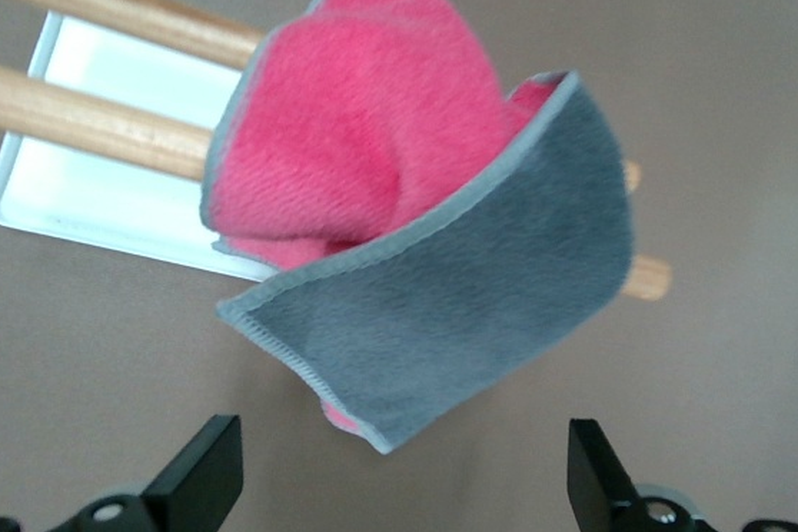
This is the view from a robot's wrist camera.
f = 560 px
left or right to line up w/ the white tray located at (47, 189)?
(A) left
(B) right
(A)
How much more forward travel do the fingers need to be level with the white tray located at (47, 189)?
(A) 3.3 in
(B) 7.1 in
(A)
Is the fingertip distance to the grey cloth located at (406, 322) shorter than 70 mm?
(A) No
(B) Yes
(B)
